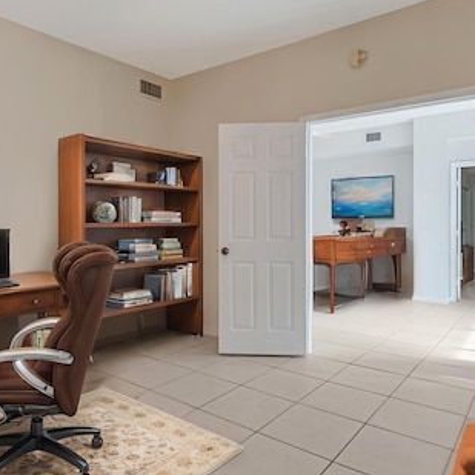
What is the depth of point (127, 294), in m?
3.52
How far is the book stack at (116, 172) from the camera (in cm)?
353.4
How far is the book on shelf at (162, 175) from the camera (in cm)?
392.8
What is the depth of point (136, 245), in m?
3.58
